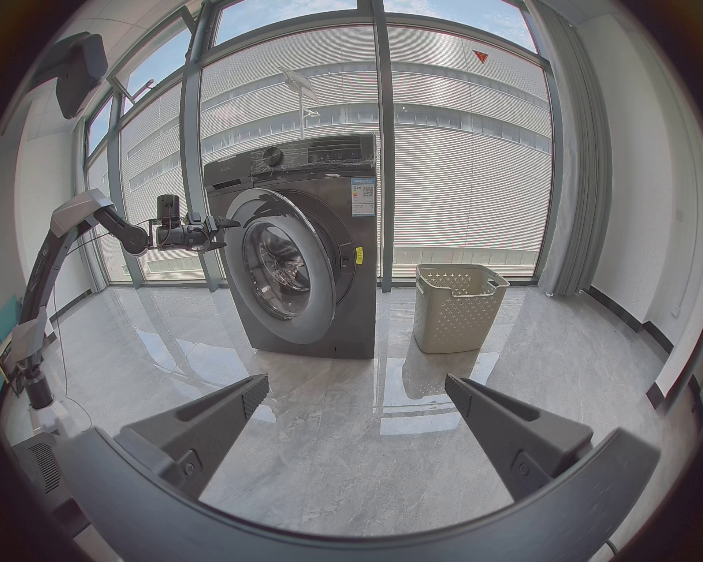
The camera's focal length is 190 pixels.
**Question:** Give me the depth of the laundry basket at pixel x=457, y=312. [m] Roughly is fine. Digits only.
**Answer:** 0.69

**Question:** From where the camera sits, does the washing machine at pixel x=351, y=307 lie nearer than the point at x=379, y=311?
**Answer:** yes

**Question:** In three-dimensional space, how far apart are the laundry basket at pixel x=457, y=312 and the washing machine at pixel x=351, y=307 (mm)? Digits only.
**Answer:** 418

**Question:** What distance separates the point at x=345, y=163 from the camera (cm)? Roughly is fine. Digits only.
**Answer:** 47

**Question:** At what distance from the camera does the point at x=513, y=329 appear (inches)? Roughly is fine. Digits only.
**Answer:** 35

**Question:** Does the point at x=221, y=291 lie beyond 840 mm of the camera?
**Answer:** yes

